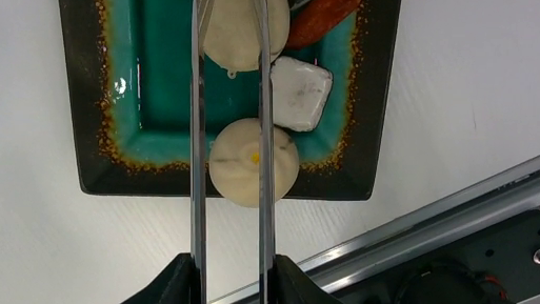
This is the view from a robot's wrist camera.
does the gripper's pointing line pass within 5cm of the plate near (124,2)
No.

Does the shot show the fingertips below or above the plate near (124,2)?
Below.

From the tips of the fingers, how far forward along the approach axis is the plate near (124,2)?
18.8cm.

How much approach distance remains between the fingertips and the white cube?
14.2cm.

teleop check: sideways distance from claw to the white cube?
Right by 4.2cm.

